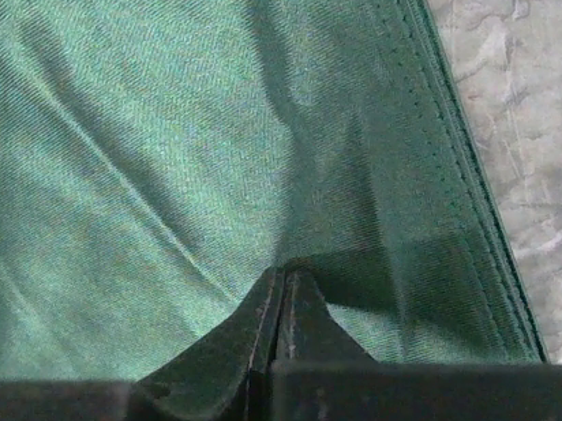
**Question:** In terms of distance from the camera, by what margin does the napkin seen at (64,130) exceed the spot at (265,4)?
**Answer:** 0.024 metres

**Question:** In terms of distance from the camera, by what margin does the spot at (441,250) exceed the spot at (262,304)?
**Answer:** 0.025 metres

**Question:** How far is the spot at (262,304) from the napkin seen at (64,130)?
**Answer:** 0.073 metres

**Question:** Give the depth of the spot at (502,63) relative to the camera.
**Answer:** 0.120 metres

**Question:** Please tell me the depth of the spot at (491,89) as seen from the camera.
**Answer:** 0.123 metres

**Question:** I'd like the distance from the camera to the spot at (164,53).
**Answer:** 0.137 metres

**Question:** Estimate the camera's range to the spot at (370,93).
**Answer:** 0.129 metres

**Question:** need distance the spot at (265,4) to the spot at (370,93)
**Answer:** 0.029 metres

